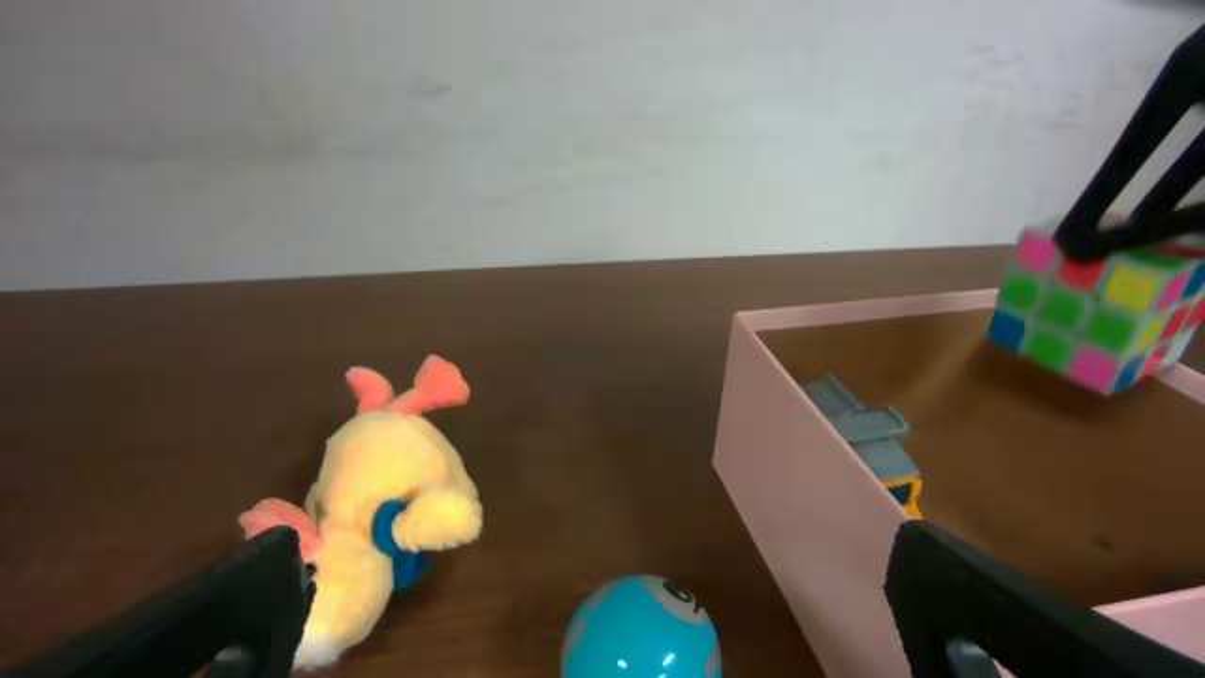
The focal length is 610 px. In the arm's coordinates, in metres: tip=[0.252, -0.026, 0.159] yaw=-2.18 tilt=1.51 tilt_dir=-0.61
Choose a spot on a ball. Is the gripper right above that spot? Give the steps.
Ball: pixel (641, 631)
Where the gripper would land: below the image
Offset right in the image ~ 0.015 m
Offset up in the image ~ 0.066 m
Image right, in the arm's axes = (cos(yaw), sin(yaw)) = (cos(-2.18), sin(-2.18)) = (-0.572, -0.820)
Image up, in the arm's axes = (-sin(yaw), cos(yaw)) = (0.820, -0.572)
Move = offset right * image right + offset up * image up = 0.015 * (-0.572, -0.820) + 0.066 * (0.820, -0.572) = (0.046, -0.050) m
New position = tip + move = (0.252, -0.026) + (0.046, -0.050) = (0.298, -0.076) m
Length of the move = sqrt(0.046**2 + (-0.050)**2) = 0.068 m
Lined up (within 0.02 m)? 0.068 >= 0.02, so no
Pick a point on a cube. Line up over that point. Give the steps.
Cube: pixel (1102, 306)
Where the gripper would land: below the image
Offset right in the image ~ 0.203 m
Offset up in the image ~ 0.155 m
Image right, in the arm's axes = (cos(yaw), sin(yaw)) = (cos(-2.18), sin(-2.18)) = (-0.572, -0.820)
Image up, in the arm's axes = (-sin(yaw), cos(yaw)) = (0.820, -0.572)
Move = offset right * image right + offset up * image up = 0.203 * (-0.572, -0.820) + 0.155 * (0.820, -0.572) = (0.011, -0.255) m
New position = tip + move = (0.252, -0.026) + (0.011, -0.255) = (0.263, -0.281) m
Length of the move = sqrt(0.011**2 + (-0.255)**2) = 0.255 m
Lined up already (within 0.02 m)? 0.255 >= 0.02, so no
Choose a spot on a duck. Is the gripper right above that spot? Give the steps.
Duck: pixel (392, 507)
Where the gripper would land: below the image
Offset right in the image ~ -0.090 m
Offset up in the image ~ 0.129 m
Image right, in the arm's axes = (cos(yaw), sin(yaw)) = (cos(-2.18), sin(-2.18)) = (-0.572, -0.820)
Image up, in the arm's axes = (-sin(yaw), cos(yaw)) = (0.820, -0.572)
Move = offset right * image right + offset up * image up = -0.090 * (-0.572, -0.820) + 0.129 * (0.820, -0.572) = (0.157, 0.000) m
New position = tip + move = (0.252, -0.026) + (0.157, 0.000) = (0.409, -0.026) m
Length of the move = sqrt(0.157**2 + 0.000**2) = 0.157 m
Lined up (within 0.02 m)? 0.157 >= 0.02, so no
